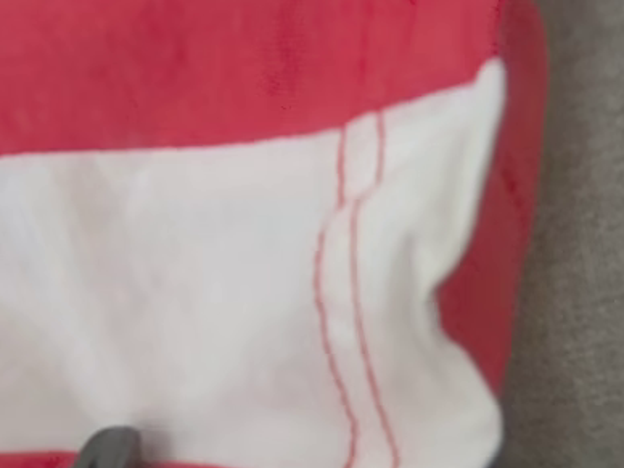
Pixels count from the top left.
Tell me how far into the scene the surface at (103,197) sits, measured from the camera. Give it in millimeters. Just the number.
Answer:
109
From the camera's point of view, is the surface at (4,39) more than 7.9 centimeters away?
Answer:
Yes
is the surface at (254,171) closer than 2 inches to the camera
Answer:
No
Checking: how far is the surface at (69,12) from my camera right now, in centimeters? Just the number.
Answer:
11.6
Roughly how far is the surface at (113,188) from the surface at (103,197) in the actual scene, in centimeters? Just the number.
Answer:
0.2
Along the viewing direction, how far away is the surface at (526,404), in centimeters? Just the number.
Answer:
9.5
